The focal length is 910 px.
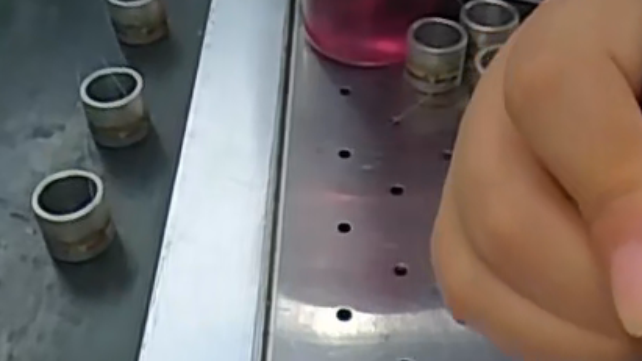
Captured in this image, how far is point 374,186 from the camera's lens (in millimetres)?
347

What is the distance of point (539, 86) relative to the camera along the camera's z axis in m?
0.16

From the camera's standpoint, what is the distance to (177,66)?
0.42m

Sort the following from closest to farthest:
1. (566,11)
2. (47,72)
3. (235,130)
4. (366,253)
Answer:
(566,11), (366,253), (235,130), (47,72)

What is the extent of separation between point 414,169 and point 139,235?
4.23 inches

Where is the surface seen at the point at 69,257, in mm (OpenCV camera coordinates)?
(-90, 27, 326)

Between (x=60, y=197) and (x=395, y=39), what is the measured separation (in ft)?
0.57

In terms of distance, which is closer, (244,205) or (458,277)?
(458,277)

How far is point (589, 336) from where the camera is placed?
170mm

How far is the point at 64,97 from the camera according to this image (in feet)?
1.28

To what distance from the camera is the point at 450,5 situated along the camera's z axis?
404mm

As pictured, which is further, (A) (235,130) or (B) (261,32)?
(B) (261,32)

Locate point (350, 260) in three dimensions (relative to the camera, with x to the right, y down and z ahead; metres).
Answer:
(0.011, 0.028, 0.321)

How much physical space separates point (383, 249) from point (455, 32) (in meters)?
0.11

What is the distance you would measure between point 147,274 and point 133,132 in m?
0.07

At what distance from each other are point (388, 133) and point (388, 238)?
0.180ft

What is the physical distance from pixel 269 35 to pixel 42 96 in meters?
0.11

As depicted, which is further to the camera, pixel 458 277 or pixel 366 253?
pixel 366 253

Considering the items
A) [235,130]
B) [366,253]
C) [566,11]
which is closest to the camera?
[566,11]

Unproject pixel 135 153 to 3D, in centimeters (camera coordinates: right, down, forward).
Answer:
(-7.5, -1.1, 36.9)

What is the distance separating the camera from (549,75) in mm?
156

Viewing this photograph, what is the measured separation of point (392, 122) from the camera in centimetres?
37.0

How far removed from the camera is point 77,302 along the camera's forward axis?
316 millimetres
